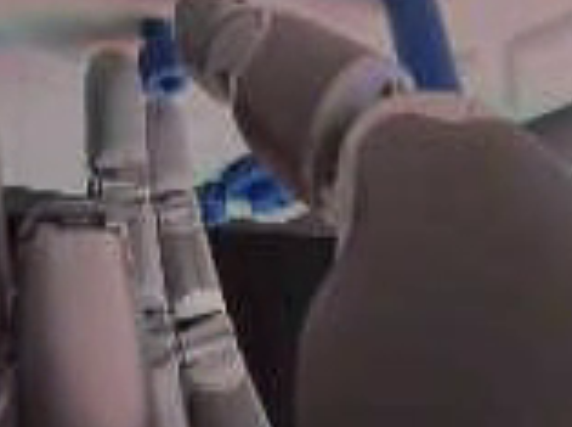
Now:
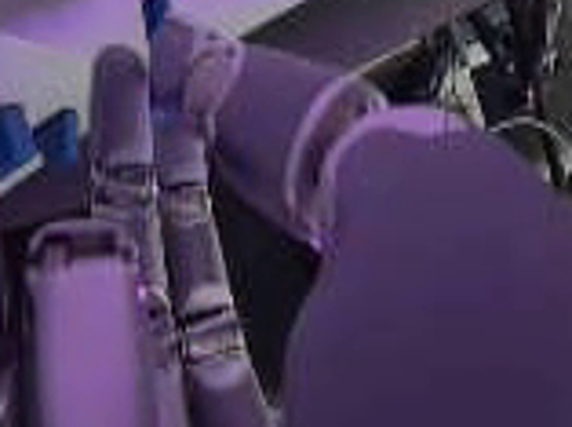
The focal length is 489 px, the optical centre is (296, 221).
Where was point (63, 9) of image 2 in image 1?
[535, 61]
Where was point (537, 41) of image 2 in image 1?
out of view
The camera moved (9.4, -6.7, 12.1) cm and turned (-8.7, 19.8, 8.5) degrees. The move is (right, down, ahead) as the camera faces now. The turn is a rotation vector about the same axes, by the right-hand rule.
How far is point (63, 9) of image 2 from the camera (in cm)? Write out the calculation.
In image 1: (535, 61)
Lens distortion: too large to triangulate
Depth by eye: about 12.6 cm
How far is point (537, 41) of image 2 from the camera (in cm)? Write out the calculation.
In image 1: out of view, so can't triangulate
Depth by eye: about 65.5 cm
